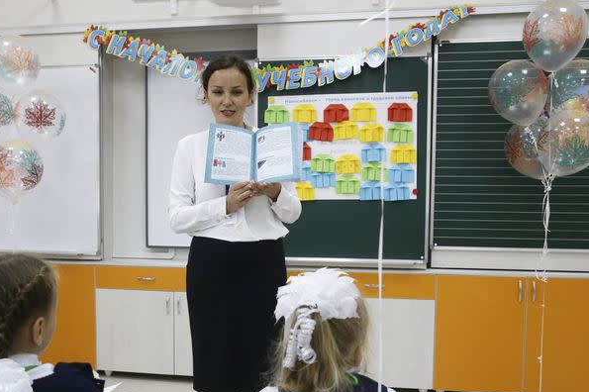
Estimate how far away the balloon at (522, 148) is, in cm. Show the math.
Edge pixels: (540, 116), (542, 180)
Physical size ≈ 35.6 cm
Size in the image = √((542 − 540)² + (180 − 116)²) = 64 px
Focal length ≈ 580 px
Depth = focal length × physical size ÷ size in the image = 580 × 35.6 ÷ 64 = 322.6 cm
